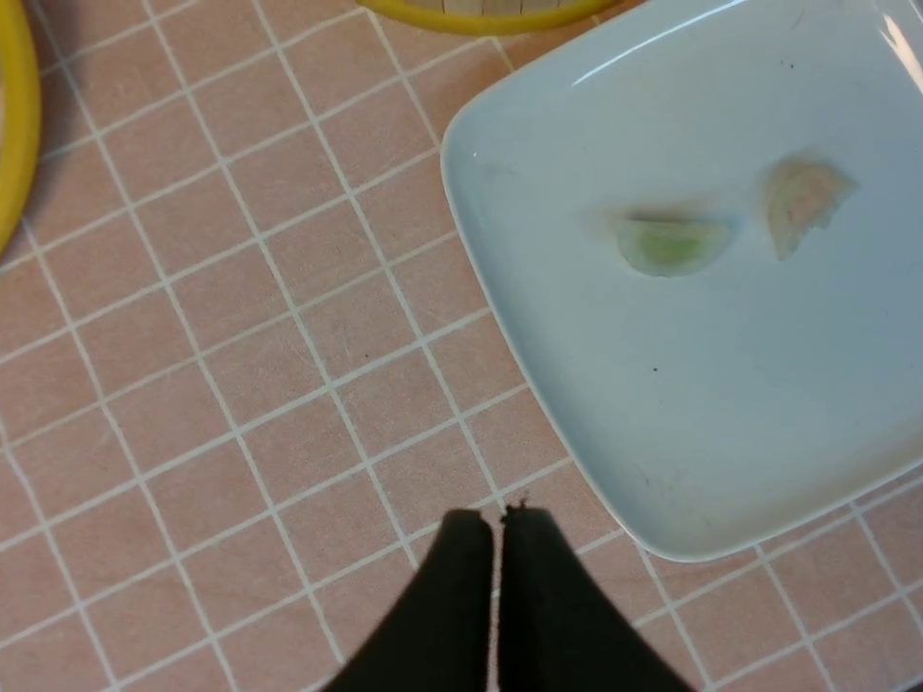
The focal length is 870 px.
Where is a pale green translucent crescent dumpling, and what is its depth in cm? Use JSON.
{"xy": [667, 248], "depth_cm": 38.9}
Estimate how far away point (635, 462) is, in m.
0.392
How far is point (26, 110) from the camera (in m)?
0.387
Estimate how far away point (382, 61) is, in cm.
41.8
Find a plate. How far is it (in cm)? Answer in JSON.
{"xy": [753, 385], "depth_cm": 39.8}
